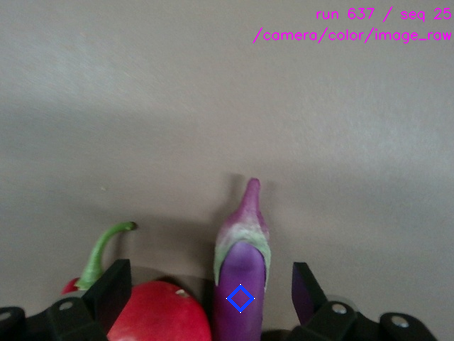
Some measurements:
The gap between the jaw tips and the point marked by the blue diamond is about 1 inch.
